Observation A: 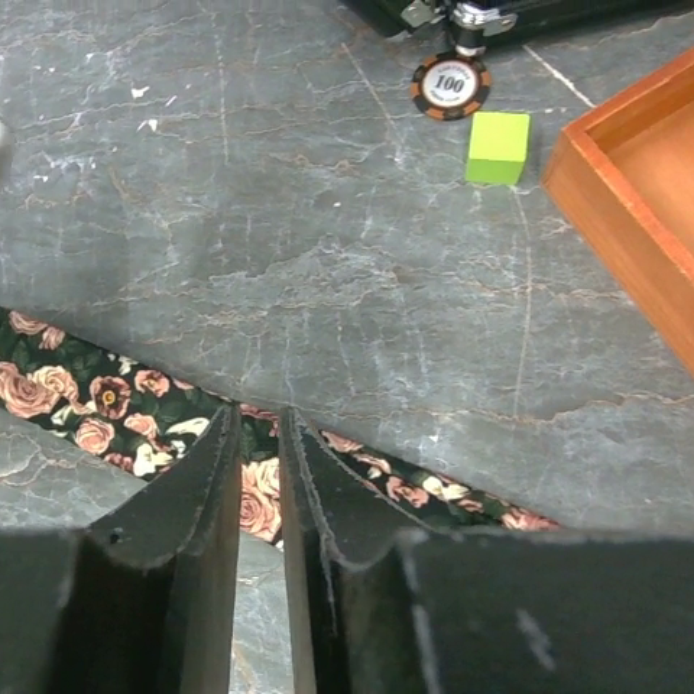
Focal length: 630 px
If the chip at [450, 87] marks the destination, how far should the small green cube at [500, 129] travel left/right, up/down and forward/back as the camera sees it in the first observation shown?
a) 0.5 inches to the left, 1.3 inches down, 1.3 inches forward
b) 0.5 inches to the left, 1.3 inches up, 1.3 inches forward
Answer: b
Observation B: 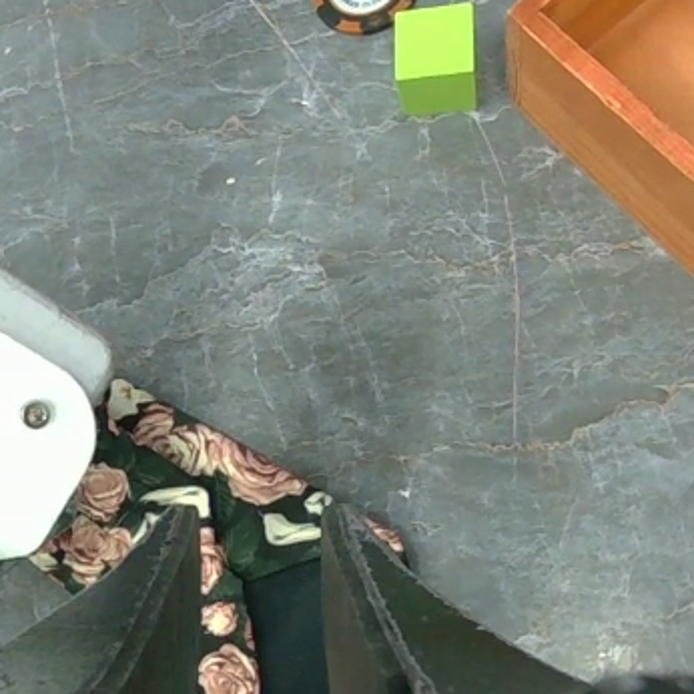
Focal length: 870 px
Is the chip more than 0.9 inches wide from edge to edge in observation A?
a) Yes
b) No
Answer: a
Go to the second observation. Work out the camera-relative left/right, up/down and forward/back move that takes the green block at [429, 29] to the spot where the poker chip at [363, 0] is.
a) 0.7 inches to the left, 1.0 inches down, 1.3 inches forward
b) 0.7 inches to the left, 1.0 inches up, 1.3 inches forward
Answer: b
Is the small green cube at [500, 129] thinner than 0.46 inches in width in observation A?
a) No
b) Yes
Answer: a
